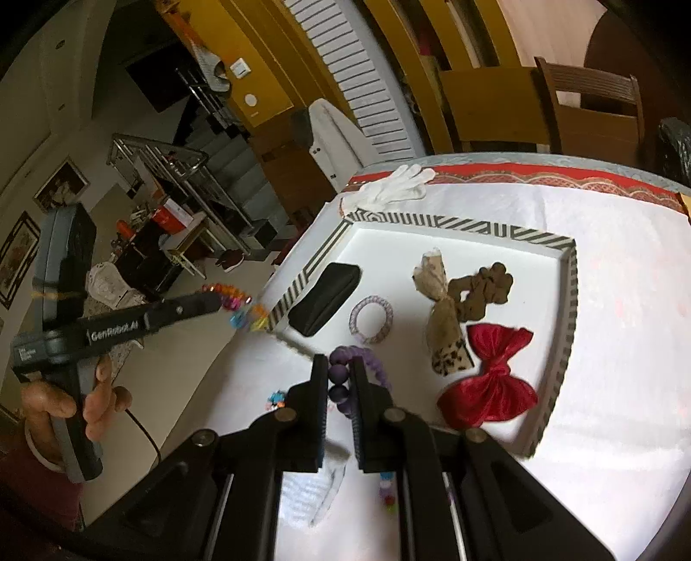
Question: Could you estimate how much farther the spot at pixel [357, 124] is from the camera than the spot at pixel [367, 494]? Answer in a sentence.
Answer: From the camera, the spot at pixel [357, 124] is more distant than the spot at pixel [367, 494] by 756 mm.

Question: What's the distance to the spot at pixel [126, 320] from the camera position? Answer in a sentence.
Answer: The distance between the lens and the spot at pixel [126, 320] is 118 mm.

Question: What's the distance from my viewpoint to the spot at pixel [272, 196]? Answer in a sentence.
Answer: The estimated depth of the spot at pixel [272, 196] from the camera is 2394 mm.

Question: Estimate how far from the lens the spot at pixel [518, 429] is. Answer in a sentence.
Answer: The camera is separated from the spot at pixel [518, 429] by 159 mm.

